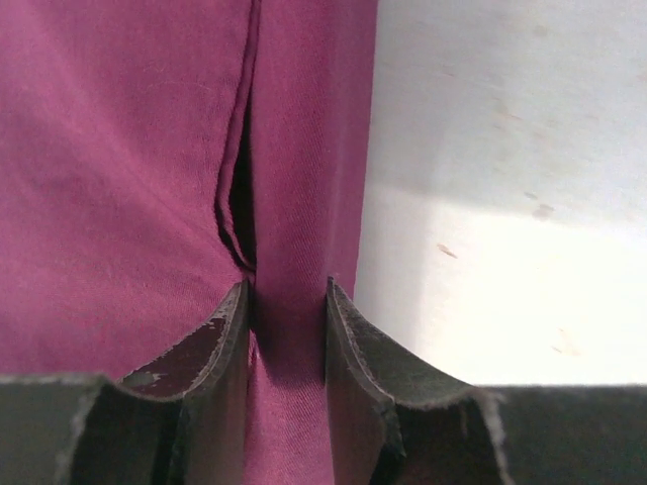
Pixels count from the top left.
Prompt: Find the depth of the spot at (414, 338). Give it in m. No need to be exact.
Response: 0.19 meters

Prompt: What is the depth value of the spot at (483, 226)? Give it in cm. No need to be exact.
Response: 17 centimeters

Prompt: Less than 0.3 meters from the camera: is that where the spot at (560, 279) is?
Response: yep

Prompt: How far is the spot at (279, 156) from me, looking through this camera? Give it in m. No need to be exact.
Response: 0.13 meters

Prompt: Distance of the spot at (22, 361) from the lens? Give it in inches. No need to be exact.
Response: 9 inches

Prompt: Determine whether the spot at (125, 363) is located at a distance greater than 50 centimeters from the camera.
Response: nope

